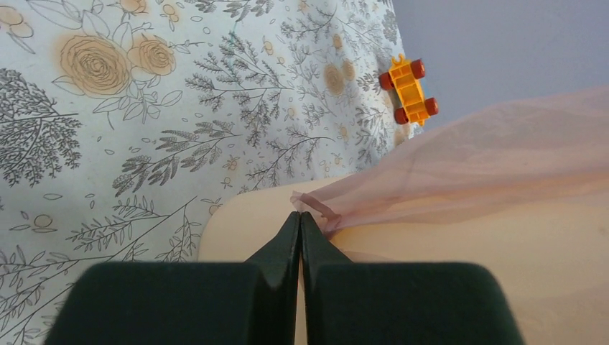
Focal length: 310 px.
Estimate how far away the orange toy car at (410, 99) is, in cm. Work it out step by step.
Real size ~ 11.0 cm
Edge pixels: (397, 60), (419, 125)
Apparent size = sqrt((419 - 397)**2 + (125 - 60)**2) = 69 px
Depth = focal length * real size / apparent size = 310 * 11.0 / 69 = 49.4 cm
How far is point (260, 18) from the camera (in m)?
0.306
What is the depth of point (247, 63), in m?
0.289
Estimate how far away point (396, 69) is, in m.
0.463
